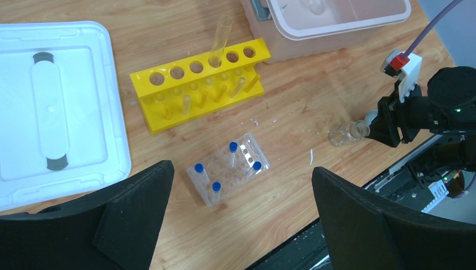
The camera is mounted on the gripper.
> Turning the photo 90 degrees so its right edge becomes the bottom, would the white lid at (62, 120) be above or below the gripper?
above
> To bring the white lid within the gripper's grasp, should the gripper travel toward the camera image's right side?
no
